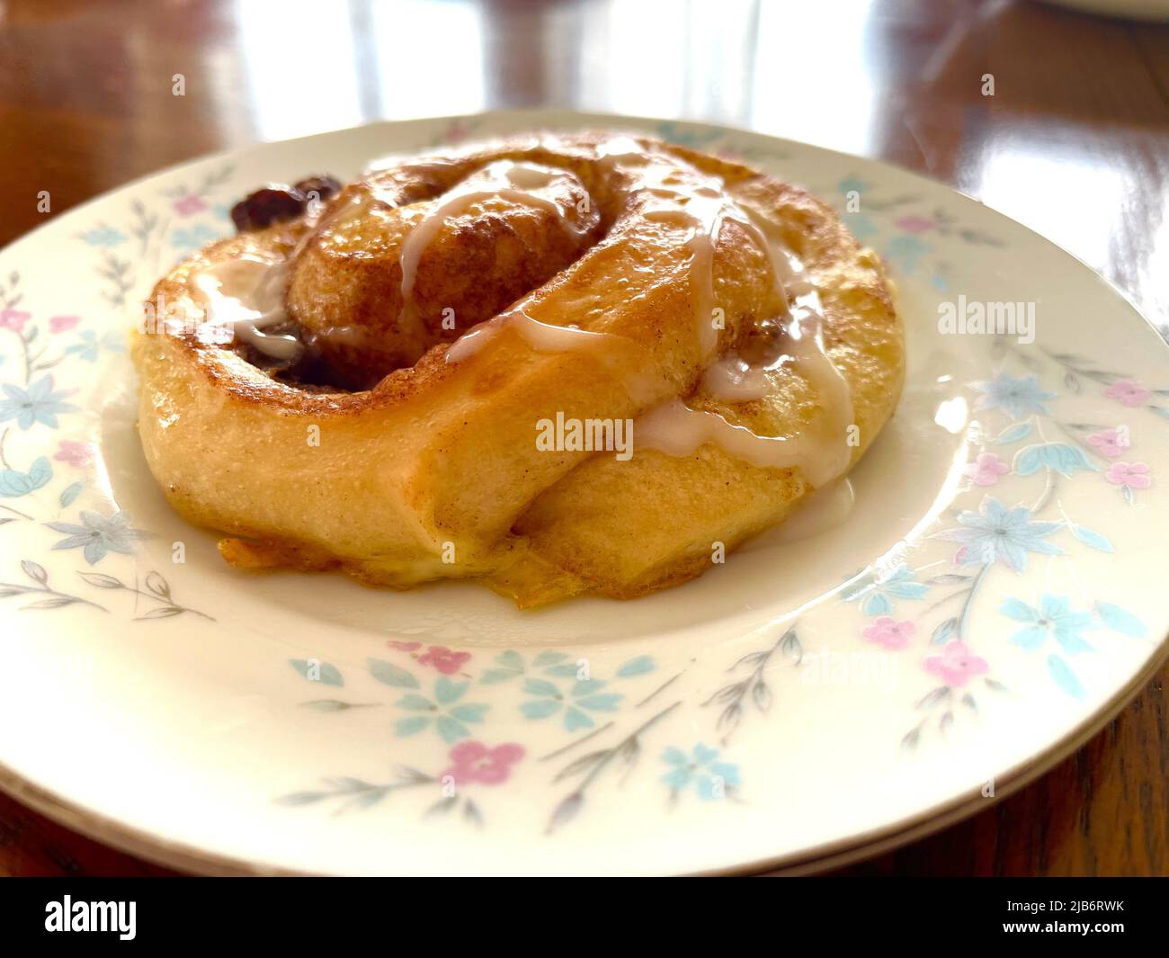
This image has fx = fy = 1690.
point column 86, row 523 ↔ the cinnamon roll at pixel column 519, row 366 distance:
6.0 centimetres.
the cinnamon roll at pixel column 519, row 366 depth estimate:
21.3 centimetres.
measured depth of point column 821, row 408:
22.8 centimetres.
